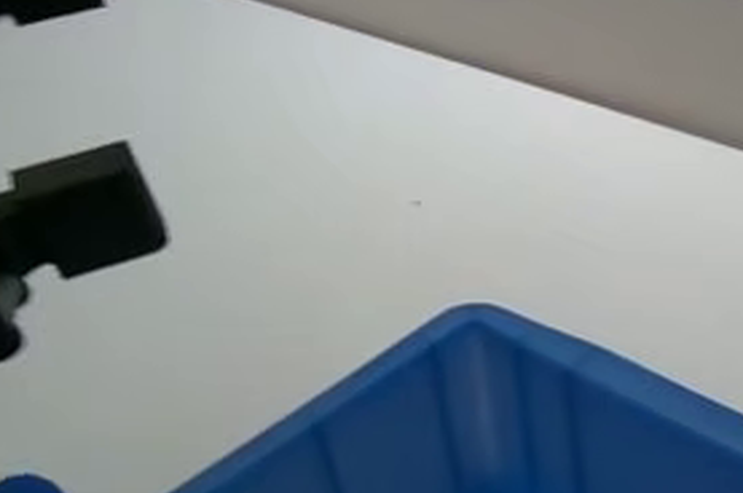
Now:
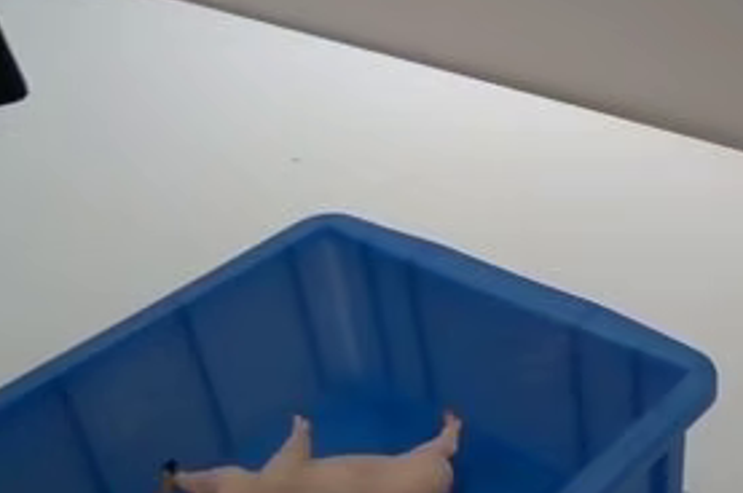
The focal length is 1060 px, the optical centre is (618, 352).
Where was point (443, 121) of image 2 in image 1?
[575, 160]
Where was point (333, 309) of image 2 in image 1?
[477, 408]
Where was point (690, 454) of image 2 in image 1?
out of view
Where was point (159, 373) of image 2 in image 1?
out of view
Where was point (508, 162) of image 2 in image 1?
[648, 210]
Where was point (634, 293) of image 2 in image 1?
out of view
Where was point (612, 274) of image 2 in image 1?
out of view
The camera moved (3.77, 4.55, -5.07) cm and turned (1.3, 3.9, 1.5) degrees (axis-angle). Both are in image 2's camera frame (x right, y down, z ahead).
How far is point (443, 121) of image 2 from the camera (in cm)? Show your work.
Match in image 1: (575, 160)
Lens distortion: small
With the camera's turn undone = (575, 160) rotated by (-1.3, -3.9, -1.5) degrees = (498, 186)
Shift in y = 186 - 121 = 65 px
Pixels from centre = 186 - 352 = -166 px
Depth = (focal length * move down - pixels from centre * move ahead) / shift = (1060 * 4.55 - (-166) * (-5.07)) / 65 = (4823 - 841.62) / 65 = 3981.38 / 65 = 61.3 cm
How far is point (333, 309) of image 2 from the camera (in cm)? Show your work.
Match in image 1: (477, 408)
Lens distortion: small
With the camera's turn undone = (477, 408) rotated by (-1.3, -3.9, -1.5) degrees = (404, 438)
Shift in y = 438 - 309 = 129 px
Pixels from centre = 438 - 352 = 86 px
Depth = (focal length * move down - pixels from centre * move ahead) / shift = (1060 * 4.55 - 86 * (-5.07)) / 129 = (4823 - (-436.02)) / 129 = 5259.02 / 129 = 40.8 cm
